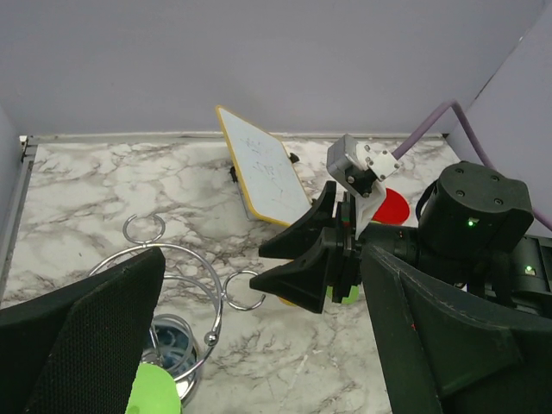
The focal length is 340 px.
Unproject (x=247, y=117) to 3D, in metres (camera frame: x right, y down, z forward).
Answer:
(-0.079, -0.236, 0.850)

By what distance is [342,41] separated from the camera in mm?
745

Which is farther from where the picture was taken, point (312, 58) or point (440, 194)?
point (312, 58)

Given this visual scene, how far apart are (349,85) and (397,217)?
1.350 ft

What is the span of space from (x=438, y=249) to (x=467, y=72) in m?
0.830

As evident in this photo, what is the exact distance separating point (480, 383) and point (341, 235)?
8.82 inches

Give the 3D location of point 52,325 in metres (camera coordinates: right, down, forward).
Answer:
(-0.050, 0.025, 0.074)

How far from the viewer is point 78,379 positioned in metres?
0.084

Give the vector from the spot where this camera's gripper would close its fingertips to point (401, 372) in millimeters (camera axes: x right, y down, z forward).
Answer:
(45, 31, -46)

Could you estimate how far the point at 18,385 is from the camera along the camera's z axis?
0.212ft

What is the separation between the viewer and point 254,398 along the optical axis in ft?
1.691

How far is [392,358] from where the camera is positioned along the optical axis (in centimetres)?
11.2

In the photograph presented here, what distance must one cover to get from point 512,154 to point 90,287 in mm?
1070

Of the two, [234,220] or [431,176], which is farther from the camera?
[431,176]

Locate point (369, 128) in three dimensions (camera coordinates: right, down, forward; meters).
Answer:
(0.264, -0.242, 0.987)

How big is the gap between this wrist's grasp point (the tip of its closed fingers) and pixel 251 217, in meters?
0.572

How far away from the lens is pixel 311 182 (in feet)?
2.693

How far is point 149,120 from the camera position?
788 mm

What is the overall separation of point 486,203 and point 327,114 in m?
0.707

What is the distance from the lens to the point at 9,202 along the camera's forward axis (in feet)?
2.094

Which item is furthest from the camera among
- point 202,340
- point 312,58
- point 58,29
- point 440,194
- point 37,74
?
point 312,58

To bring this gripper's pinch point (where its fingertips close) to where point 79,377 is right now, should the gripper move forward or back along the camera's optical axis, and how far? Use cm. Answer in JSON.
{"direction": "back", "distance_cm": 6.5}

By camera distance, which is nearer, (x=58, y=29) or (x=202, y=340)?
(x=202, y=340)

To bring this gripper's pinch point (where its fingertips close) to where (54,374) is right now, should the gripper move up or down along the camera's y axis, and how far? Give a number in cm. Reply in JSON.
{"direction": "down", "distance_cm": 1.8}

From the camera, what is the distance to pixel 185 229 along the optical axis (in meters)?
0.667

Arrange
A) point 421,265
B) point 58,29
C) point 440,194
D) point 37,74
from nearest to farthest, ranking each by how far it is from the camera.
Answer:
1. point 440,194
2. point 421,265
3. point 58,29
4. point 37,74

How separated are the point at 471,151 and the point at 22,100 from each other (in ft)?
3.797
